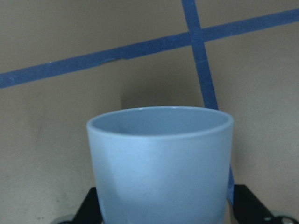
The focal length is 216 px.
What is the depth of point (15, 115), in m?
0.152
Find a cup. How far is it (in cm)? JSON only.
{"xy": [158, 158], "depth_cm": 9.7}
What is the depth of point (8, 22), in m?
0.147
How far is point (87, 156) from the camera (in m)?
0.159
